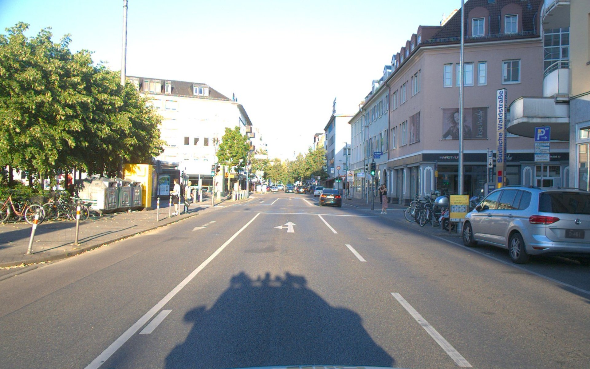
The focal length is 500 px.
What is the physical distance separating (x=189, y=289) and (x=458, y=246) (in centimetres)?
813

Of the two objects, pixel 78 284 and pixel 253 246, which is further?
pixel 253 246

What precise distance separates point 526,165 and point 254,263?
28.6 m

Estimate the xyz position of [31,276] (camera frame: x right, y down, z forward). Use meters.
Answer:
(-4.61, 1.56, 8.53)

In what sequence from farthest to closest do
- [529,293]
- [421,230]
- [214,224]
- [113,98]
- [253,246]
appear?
[113,98]
[214,224]
[421,230]
[253,246]
[529,293]

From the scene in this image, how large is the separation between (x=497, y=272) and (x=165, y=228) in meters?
12.5

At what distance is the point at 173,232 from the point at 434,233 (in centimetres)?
866

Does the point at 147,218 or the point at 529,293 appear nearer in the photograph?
the point at 529,293

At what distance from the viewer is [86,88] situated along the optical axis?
22595 mm

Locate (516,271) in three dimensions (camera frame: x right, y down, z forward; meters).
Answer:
(4.09, 1.62, 9.40)

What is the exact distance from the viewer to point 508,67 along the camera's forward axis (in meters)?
33.9

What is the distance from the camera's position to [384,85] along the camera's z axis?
4895cm

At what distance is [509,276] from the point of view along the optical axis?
8.78 meters

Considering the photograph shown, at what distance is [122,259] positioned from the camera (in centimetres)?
1019

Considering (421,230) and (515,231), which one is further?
(421,230)

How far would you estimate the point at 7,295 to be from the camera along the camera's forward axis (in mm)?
7109

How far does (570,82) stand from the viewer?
666 inches

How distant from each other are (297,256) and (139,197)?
17.6 metres

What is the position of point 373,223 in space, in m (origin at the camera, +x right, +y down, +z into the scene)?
(3.01, 1.61, 20.14)

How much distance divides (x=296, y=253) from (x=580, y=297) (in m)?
5.57

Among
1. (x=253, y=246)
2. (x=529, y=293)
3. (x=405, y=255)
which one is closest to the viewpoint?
(x=529, y=293)

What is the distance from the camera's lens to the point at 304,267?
913cm

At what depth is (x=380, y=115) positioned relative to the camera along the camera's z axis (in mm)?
52743
